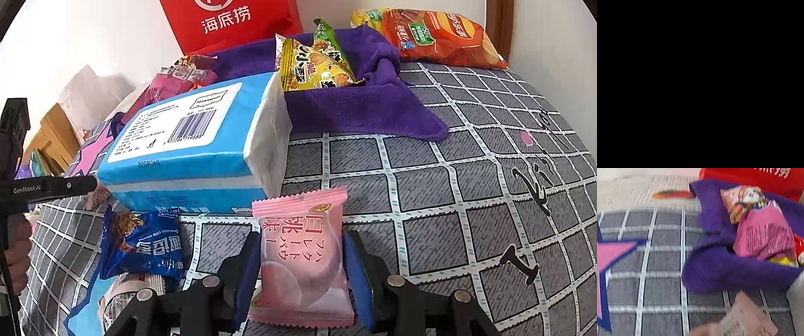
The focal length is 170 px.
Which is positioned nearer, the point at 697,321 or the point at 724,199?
the point at 697,321

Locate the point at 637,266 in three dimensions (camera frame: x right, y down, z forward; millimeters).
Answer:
(-69, 12, 177)

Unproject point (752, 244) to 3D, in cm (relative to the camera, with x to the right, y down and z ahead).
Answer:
(5.1, -0.9, 16.5)

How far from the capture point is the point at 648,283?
16.3cm

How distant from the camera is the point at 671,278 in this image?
17.0 cm

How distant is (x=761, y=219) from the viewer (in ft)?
0.579

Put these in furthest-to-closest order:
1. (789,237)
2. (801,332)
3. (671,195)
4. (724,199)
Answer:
(671,195)
(724,199)
(789,237)
(801,332)

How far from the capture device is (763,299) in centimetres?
16.6

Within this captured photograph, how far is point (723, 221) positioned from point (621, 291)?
0.449 feet

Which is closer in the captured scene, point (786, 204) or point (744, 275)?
point (744, 275)

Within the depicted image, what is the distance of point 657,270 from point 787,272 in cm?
13.7

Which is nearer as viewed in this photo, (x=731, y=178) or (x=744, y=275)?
(x=744, y=275)

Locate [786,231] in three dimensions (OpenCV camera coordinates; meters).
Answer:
(0.094, -0.028, 0.172)

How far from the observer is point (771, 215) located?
0.575 ft

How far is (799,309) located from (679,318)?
121 mm

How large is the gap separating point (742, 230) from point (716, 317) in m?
0.091

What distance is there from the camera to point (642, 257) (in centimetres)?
18.7

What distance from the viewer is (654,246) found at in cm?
20.1

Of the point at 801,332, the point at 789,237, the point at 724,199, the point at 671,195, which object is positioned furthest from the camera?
the point at 671,195

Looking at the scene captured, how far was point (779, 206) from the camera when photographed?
0.312 metres

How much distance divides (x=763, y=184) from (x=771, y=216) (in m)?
0.182

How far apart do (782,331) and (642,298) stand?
0.144m

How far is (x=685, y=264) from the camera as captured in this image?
0.161m
